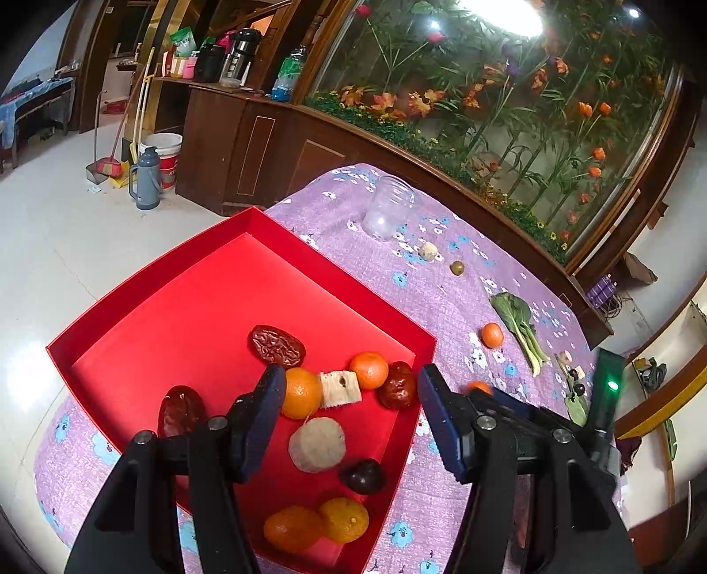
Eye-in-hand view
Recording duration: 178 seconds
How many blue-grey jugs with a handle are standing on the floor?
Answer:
One.
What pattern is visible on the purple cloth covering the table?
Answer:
A floral pattern.
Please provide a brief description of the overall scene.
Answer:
A red tray holding assorted fruit and other food items rests on a cloth-covered table, with black gripper parts visible in the foreground. More produce, including a leafy green vegetable, lies on the table beside the tray. Behind it are dark wooden furnishings, a display of plants and a pale, shiny floor.
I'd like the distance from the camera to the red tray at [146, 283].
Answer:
0.161 metres
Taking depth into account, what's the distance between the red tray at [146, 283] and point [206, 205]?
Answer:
1.491 metres
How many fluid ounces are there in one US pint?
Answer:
There are 16 US fluid ounces in one US pint.
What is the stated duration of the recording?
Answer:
178 seconds.
